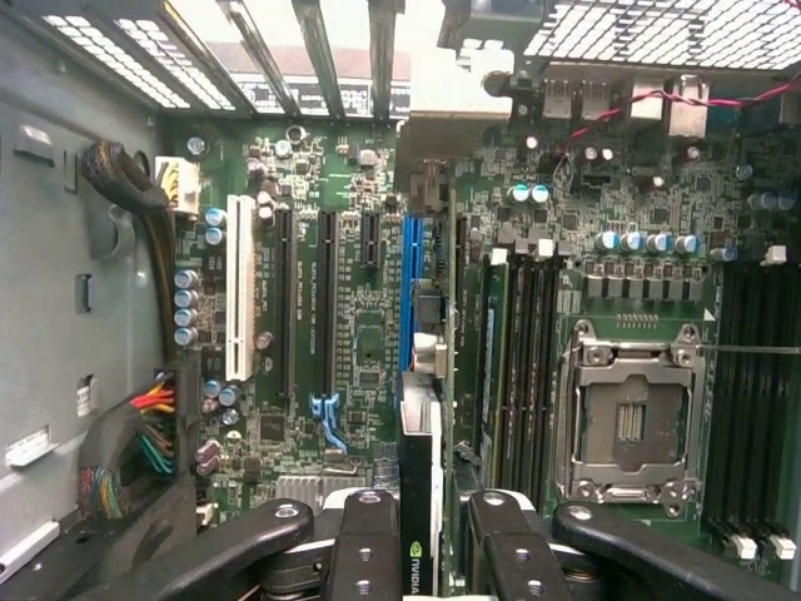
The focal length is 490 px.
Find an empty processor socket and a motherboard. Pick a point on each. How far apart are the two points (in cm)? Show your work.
Empty processor socket: at (630, 425), depth ≈ 25.2 cm
Motherboard: at (351, 339), depth ≈ 24.5 cm
Difference across the image ≈ 14.9 cm
Depth difference = 25.2 − 24.5 = 0.7 cm
Distance = √(difference across the image² + depth difference²) = √(14.9² + 0.7²) = 14.9 cm
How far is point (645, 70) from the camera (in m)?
0.206
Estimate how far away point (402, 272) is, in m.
0.240
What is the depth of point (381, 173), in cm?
23.9
